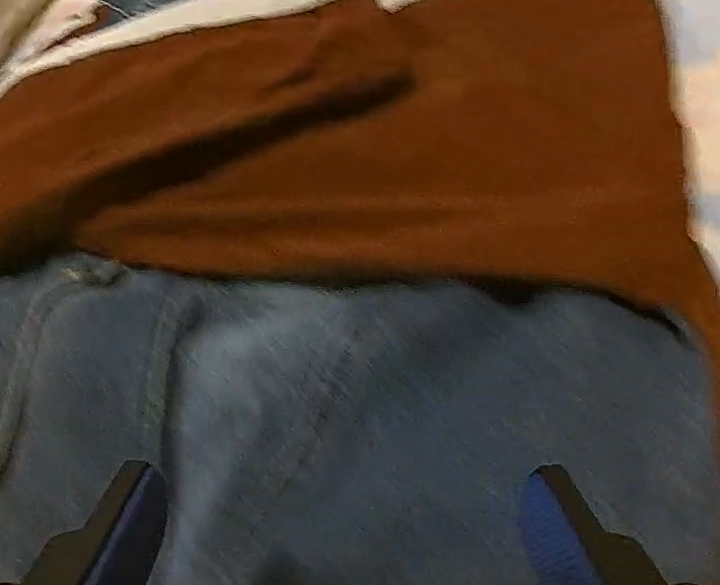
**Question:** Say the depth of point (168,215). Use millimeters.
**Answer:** approx. 328 millimeters

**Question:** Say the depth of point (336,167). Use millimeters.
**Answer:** approx. 332 millimeters

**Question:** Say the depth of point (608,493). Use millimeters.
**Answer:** approx. 197 millimeters

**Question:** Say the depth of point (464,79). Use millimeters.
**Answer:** approx. 362 millimeters

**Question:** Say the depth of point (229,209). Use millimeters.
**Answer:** approx. 320 millimeters

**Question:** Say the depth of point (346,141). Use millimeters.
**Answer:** approx. 342 millimeters

